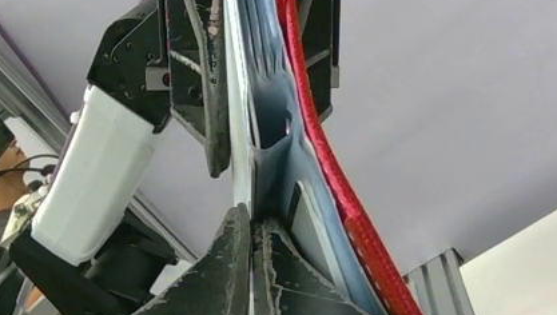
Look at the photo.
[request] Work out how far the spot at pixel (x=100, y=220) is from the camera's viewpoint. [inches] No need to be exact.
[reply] That's 17 inches.
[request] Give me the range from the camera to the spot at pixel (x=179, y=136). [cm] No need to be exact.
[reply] About 74 centimetres from the camera.
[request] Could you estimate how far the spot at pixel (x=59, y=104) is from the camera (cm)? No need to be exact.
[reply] 74 centimetres, roughly.
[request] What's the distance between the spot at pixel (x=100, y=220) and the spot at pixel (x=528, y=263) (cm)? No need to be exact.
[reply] Straight line: 47 centimetres.
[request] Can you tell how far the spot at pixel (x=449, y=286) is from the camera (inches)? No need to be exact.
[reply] Its depth is about 28 inches.
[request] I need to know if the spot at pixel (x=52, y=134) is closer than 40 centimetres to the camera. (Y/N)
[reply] N
